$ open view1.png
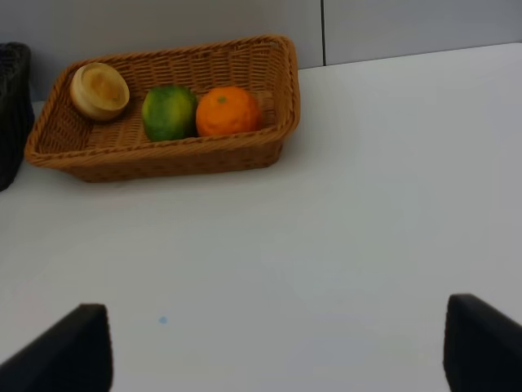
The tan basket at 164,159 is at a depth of 527 millimetres.
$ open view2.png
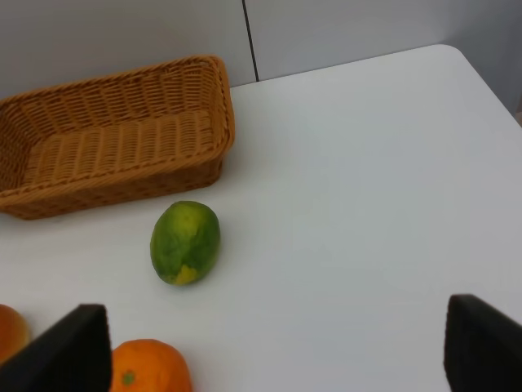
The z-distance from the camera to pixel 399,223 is 481 millimetres.
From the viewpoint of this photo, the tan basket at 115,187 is 521 millimetres away.
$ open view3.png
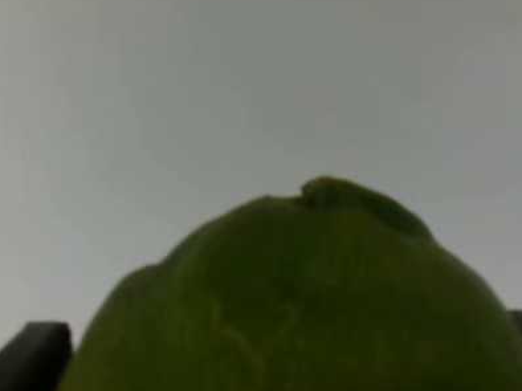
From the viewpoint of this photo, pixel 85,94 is 236 millimetres away.
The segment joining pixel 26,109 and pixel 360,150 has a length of 101 millimetres.
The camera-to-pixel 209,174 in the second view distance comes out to 539 millimetres.
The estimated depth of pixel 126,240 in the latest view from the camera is 245 millimetres.
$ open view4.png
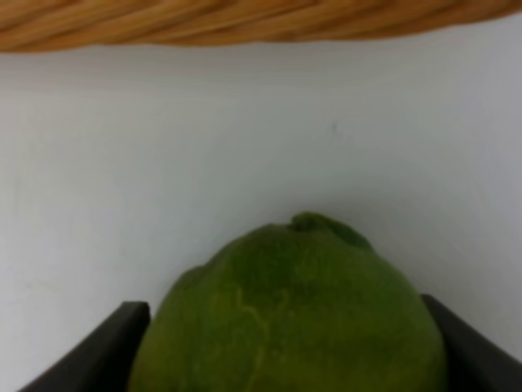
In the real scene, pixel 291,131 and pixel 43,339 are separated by 86 millimetres, point to point.
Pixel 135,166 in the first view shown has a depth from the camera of 537 millimetres.
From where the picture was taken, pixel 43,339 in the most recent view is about 98 millimetres away.
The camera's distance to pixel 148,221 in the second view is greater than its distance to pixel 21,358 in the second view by 444 millimetres.
